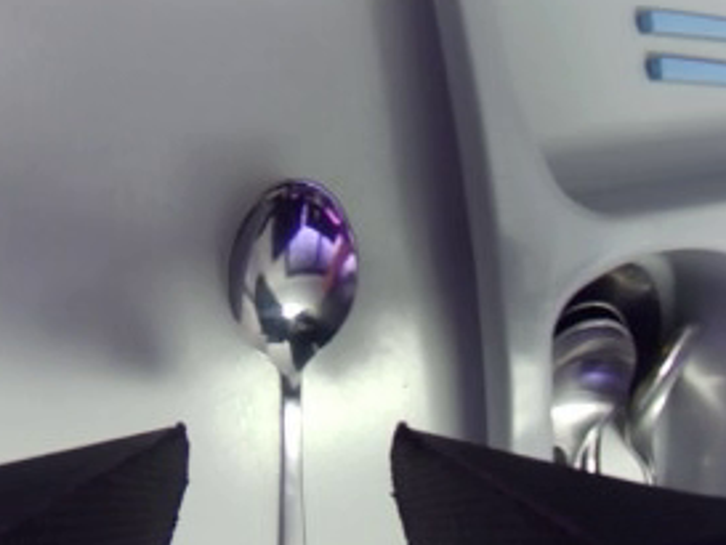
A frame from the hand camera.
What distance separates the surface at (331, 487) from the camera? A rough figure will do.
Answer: It's about 15 cm away.
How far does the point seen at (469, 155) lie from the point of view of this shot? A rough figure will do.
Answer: 11 cm from the camera.
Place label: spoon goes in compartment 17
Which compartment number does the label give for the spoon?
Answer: Compartment 17
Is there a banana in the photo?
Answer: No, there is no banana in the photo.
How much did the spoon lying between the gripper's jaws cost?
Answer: The photo doesn't show a price, so I can't tell what it cost.
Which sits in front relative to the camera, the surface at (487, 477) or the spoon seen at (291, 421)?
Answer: The surface at (487, 477) is closer.
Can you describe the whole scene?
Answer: A shiny metal spoon lies on a pale surface, with the dark jaws of a gripper reaching in from the bottom corners. To the right is a pale tray with rounded compartments, one holding shiny metal cutlery and another with two light blue strips near the top.
